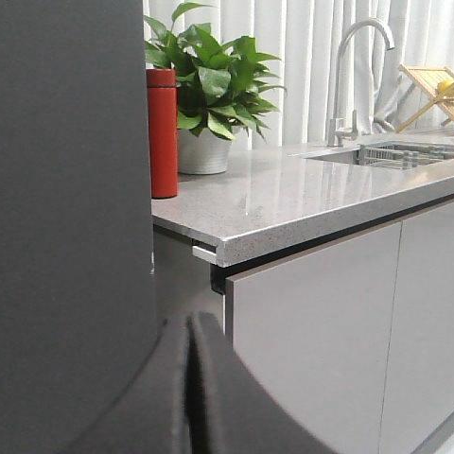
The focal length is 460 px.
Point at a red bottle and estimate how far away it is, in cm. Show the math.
Position in the image: (163, 132)
Opposite edges: (161, 68), (165, 197)
Apparent span = sqrt((165 - 161)^2 + (197 - 68)^2) = 129 px
True span ≈ 23.7 cm
Depth = focal length * true span / apparent span = 460 * 23.7 / 129 = 84.5 cm
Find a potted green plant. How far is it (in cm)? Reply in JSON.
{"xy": [211, 90], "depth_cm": 96.9}
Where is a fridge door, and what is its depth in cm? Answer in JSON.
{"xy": [17, 218], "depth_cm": 41.7}
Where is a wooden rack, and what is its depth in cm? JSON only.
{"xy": [452, 90], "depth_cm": 197.1}
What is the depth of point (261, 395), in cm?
7.7
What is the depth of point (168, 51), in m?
1.078
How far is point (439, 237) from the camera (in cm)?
107.6
